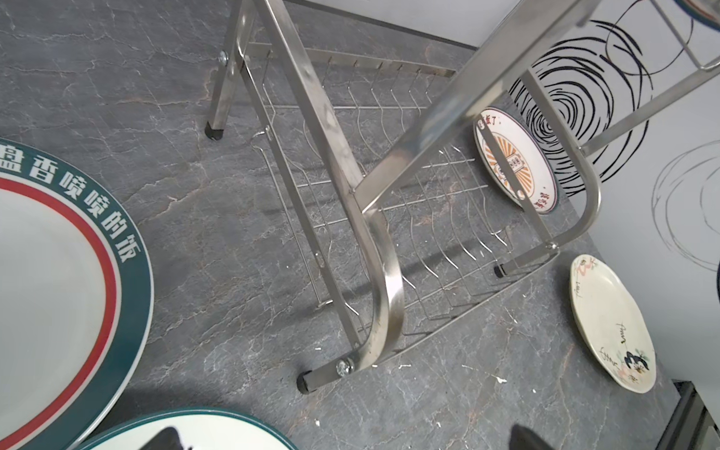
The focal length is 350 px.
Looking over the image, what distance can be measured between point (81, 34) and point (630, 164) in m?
0.831

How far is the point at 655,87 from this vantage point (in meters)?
0.635

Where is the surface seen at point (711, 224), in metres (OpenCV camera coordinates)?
(0.578, 0.001, 0.594)

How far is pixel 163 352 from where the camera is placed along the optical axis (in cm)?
23.2

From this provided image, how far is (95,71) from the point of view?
293 millimetres

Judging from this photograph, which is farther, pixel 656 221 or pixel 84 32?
pixel 656 221

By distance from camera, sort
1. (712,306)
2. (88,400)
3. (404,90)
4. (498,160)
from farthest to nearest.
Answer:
(712,306) > (404,90) > (498,160) > (88,400)

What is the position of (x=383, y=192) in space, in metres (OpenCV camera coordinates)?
(0.010, -0.013, 0.163)

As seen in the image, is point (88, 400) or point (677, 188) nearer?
point (88, 400)

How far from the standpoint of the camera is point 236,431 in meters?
0.218

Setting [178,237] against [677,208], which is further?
[677,208]

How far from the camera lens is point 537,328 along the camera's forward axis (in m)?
0.465

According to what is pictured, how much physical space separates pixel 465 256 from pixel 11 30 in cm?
47.9

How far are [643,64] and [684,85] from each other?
1.433 ft

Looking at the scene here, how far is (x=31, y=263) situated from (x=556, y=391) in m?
0.527

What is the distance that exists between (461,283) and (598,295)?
307 millimetres

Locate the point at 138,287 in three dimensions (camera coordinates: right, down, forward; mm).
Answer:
(-147, 39, 223)

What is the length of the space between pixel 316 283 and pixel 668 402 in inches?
24.80

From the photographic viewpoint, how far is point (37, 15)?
28.7 centimetres

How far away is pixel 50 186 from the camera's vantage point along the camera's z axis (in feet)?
0.736

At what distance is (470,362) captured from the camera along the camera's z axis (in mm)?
376

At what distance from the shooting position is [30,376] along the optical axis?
0.615 feet

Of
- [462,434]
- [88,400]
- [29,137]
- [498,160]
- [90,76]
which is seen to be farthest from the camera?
[498,160]
